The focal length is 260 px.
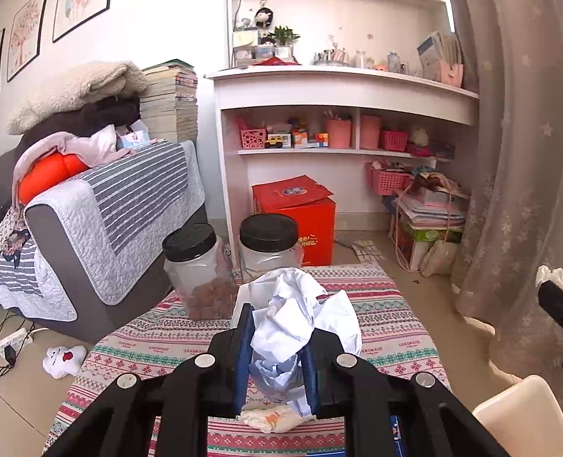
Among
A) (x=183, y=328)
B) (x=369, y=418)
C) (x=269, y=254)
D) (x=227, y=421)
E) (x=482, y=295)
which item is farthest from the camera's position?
(x=482, y=295)

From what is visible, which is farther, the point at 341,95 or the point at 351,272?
the point at 341,95

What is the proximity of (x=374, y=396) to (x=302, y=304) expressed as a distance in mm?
51

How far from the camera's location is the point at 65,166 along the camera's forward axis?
0.516 m

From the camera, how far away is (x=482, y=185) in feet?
2.127

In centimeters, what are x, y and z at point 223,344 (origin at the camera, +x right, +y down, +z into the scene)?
(-2.1, 4.1, 8.4)

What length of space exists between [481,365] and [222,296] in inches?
30.51

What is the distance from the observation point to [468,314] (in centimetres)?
67.3

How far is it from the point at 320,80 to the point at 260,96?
0.185 meters

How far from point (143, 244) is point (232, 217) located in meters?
0.337

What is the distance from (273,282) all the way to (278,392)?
50 mm

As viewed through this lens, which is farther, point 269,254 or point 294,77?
point 294,77

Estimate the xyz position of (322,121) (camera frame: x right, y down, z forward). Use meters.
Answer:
(0.180, -0.476, 1.066)

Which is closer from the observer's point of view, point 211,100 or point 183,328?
point 183,328

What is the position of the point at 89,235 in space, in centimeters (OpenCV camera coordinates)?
(-43.3, 0.7, 46.6)

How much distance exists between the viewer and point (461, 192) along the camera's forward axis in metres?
0.829

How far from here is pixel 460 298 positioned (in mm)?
707

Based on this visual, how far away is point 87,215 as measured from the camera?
0.460m

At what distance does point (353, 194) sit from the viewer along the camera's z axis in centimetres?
127.7

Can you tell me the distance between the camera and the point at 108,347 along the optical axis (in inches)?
14.28

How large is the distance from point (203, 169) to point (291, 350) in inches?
48.18

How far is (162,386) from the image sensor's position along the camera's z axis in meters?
0.062

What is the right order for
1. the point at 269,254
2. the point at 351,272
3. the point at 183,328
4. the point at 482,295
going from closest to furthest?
the point at 269,254 < the point at 183,328 < the point at 351,272 < the point at 482,295
